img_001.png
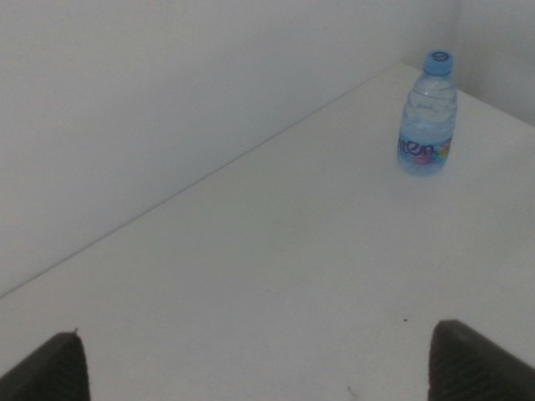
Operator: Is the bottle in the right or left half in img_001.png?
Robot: right
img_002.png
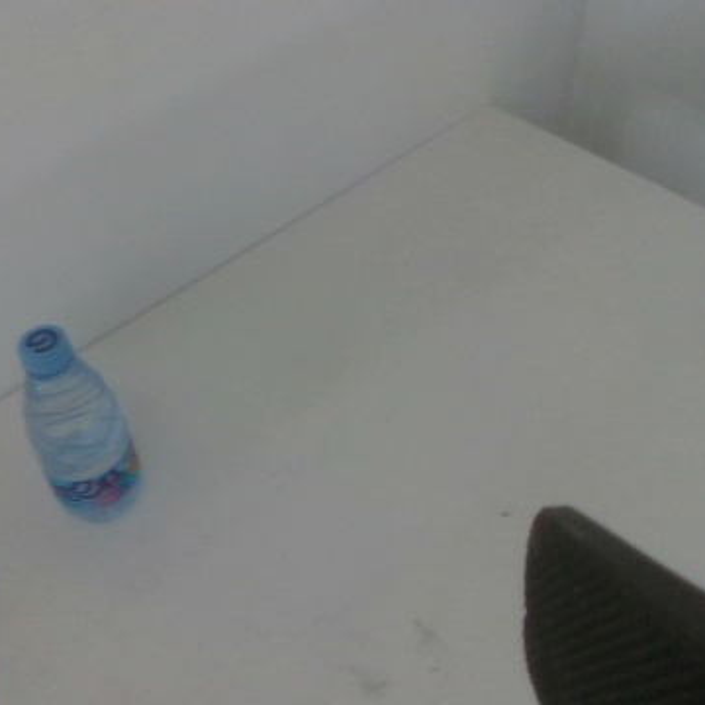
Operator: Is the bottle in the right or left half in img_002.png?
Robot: left
